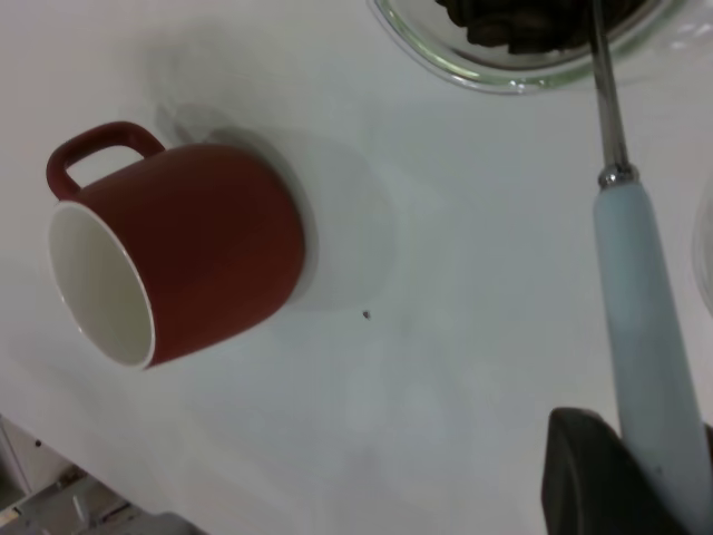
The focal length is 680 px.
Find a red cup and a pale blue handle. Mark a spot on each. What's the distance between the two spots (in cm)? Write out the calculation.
Red cup: pixel (176, 251), depth ≈ 27.0 cm
Pale blue handle: pixel (662, 426), depth ≈ 10.0 cm
Difference in the image plane ≈ 11.9 cm
Depth difference = 27.0 − 10.0 = 17.0 cm
Straight-line distance = √(difference in the image plane² + depth difference²) = √(11.9² + 17.0²) = 20.8 cm
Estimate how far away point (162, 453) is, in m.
0.538
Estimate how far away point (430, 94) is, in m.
0.250
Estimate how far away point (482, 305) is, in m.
0.272
